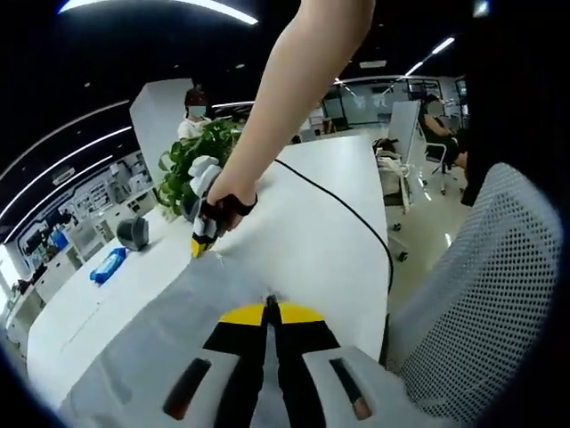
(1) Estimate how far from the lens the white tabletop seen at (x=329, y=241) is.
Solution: 330 mm.
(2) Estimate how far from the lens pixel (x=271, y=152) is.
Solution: 242 mm.
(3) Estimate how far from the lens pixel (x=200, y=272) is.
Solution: 342 mm.
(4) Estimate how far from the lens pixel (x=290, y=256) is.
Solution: 324 mm.
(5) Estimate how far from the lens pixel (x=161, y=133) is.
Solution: 2549 mm.
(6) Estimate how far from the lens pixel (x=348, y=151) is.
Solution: 901 mm.
